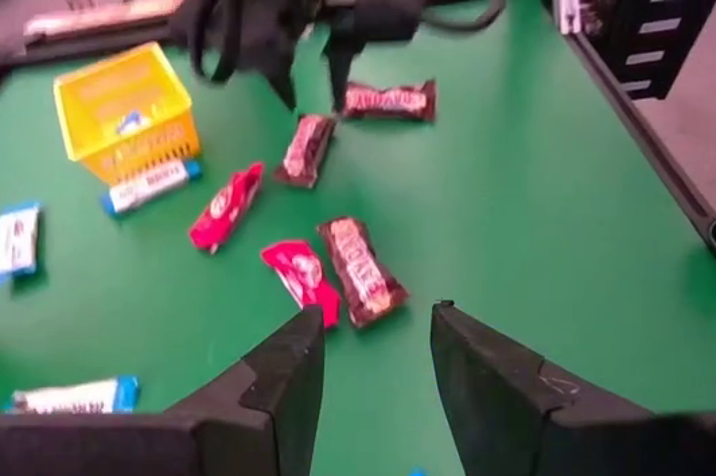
Prompt: remaining TCP advance to the brown bar located at (x=362, y=270)?
A) 0.378 m B) 0.177 m C) 0.808 m
Response: B

Prompt: Check whether the end effector's approach axis comes within 0.03 m of the brown bar located at (x=362, y=270).
A) No B) Yes
Response: A

